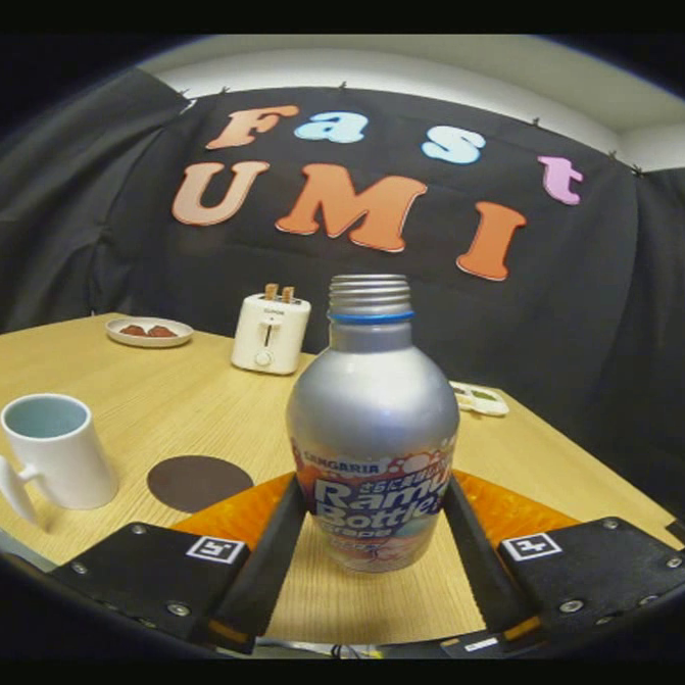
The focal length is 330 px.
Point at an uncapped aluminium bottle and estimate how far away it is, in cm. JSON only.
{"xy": [372, 429], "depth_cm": 10.2}
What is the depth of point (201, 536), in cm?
7.5
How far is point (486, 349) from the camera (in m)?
0.895
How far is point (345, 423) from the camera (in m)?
0.104
